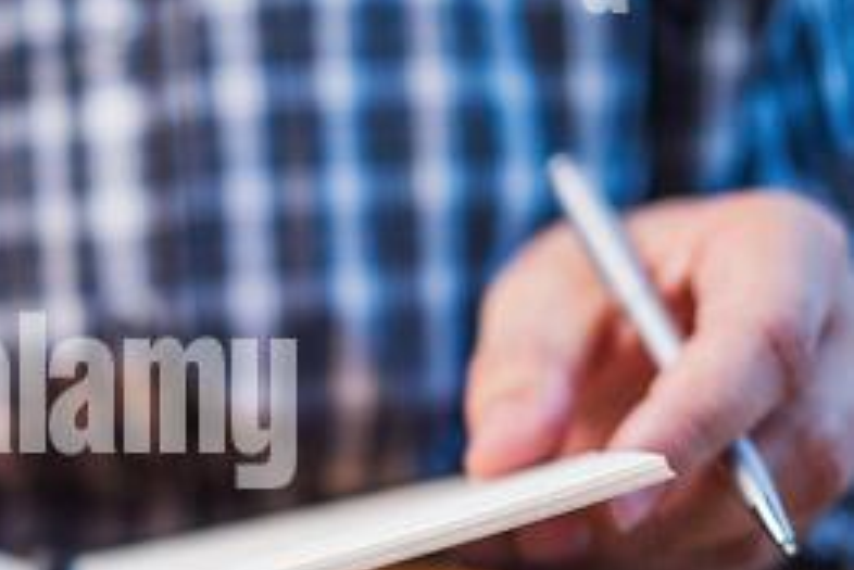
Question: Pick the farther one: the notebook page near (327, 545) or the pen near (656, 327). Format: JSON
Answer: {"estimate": "pen"}

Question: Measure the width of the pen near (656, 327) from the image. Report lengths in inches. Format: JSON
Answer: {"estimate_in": 0.4}

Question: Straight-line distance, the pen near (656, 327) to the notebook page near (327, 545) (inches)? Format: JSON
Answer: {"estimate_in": 5.4}

